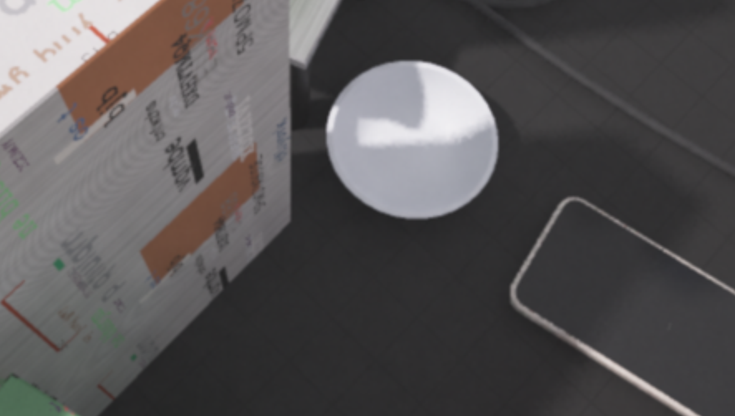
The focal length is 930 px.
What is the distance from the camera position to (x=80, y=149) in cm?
26.4

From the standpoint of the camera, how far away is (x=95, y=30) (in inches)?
9.35

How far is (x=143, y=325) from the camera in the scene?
432 mm

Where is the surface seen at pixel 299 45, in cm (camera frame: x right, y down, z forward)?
(-3.3, -8.0, 45.2)

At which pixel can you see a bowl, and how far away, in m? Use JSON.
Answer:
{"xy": [412, 140], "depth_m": 0.539}

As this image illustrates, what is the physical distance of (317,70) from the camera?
554mm

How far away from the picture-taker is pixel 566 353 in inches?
19.96

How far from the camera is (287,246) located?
0.516 meters

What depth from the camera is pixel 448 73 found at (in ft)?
1.736

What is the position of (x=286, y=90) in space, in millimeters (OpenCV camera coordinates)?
(-32, -47, 366)

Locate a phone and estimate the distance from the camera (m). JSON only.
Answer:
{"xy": [664, 325], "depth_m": 0.506}

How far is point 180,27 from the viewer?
0.853ft
